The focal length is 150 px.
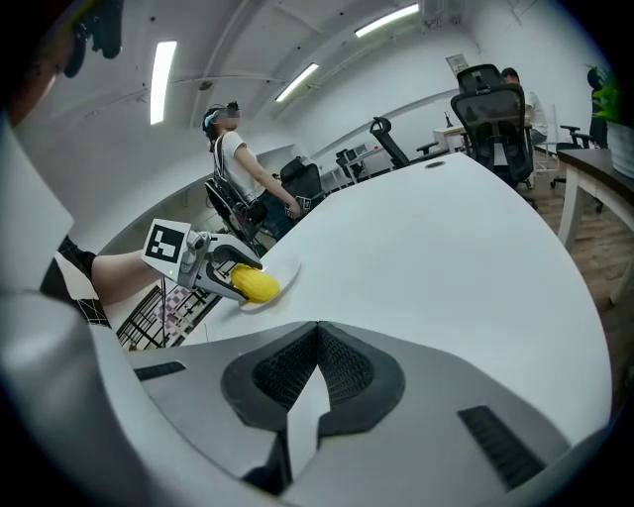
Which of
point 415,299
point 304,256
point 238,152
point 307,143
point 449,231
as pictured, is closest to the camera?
point 415,299

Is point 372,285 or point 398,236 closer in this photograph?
point 372,285

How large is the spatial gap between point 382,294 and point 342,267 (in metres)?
0.084

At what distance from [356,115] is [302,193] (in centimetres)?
353.2

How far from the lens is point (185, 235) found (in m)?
0.198

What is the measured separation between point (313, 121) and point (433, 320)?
17.414 feet

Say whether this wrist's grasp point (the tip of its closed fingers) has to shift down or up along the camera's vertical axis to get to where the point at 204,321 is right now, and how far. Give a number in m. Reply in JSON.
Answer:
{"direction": "down", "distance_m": 0.136}

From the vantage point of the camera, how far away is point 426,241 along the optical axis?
175mm

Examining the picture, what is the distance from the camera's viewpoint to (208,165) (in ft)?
8.823

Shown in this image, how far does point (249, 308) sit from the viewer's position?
0.232m

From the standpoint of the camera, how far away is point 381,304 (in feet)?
0.465

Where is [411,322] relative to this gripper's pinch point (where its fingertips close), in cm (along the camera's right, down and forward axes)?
(8.7, 1.1, 0.4)

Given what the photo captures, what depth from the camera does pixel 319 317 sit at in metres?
0.168

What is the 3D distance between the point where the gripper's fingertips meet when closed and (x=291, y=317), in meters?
0.096

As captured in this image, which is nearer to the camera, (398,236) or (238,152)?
(398,236)

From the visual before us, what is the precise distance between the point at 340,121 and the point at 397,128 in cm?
156.4

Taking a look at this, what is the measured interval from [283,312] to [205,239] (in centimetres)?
18.7

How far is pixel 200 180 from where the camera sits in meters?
2.652

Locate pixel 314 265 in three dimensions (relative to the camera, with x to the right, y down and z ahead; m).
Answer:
(-0.008, 0.031, 0.269)

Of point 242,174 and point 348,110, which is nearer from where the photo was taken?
point 242,174

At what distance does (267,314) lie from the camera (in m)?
0.218

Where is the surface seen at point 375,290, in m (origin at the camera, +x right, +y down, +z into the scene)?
(0.064, 0.048, 0.160)

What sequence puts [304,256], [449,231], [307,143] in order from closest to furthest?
[449,231] < [304,256] < [307,143]

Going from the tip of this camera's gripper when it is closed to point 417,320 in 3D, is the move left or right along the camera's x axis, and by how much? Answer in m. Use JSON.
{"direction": "right", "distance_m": 0.092}

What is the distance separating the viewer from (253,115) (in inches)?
125.83

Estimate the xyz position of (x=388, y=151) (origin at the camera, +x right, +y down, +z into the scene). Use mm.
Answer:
(587, -823, 1068)

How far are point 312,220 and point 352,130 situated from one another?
4.431 m
